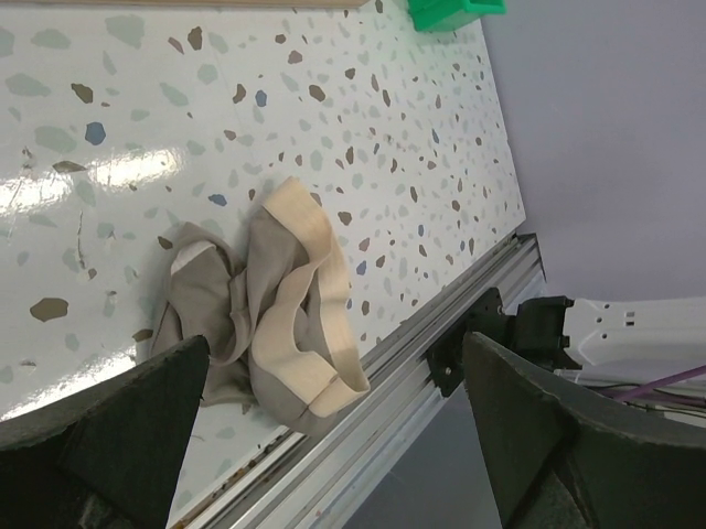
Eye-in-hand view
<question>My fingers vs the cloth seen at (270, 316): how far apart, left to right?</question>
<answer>55 mm left</answer>
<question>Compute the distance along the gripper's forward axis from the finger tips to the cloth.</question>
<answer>100 mm</answer>
